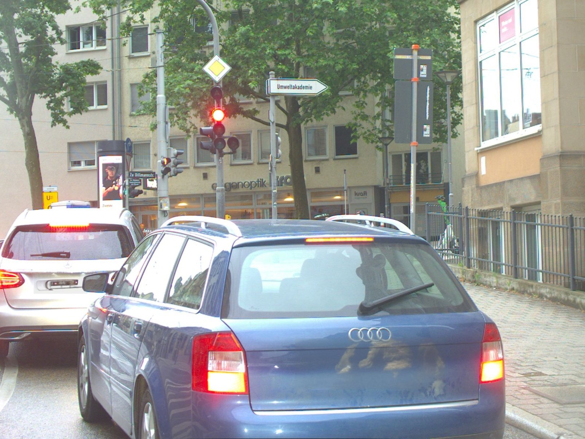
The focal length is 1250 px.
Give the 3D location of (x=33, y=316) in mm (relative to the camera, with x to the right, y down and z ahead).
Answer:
(-2361, 881, 11386)

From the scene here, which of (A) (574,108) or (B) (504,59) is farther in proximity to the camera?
(B) (504,59)

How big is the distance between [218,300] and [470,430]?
127cm

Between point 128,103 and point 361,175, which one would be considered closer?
point 361,175

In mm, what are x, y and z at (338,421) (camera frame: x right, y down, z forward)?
(201, 882, 5495)

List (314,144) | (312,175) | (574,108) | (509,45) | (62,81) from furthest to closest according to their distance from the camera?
(314,144) > (62,81) > (312,175) > (509,45) > (574,108)

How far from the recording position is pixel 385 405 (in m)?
5.54

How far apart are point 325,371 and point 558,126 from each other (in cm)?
1370

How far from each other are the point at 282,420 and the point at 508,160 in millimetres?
15481

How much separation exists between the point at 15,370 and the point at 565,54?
10043 mm

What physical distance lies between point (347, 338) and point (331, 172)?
52.6 metres

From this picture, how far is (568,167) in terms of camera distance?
18.0 m

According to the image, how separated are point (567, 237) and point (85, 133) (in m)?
48.5

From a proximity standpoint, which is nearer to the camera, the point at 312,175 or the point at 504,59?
the point at 504,59

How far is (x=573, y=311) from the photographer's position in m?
15.6

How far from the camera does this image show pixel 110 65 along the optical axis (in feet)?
182

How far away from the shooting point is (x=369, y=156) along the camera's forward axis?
57.4 m

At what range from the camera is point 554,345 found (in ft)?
41.0

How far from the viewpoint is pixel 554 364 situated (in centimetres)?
1104

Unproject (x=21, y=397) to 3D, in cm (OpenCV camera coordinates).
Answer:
(-218, 143, 1010)

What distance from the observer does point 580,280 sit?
58.6ft

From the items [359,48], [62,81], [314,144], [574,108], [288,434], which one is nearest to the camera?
[288,434]

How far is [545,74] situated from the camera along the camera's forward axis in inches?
861
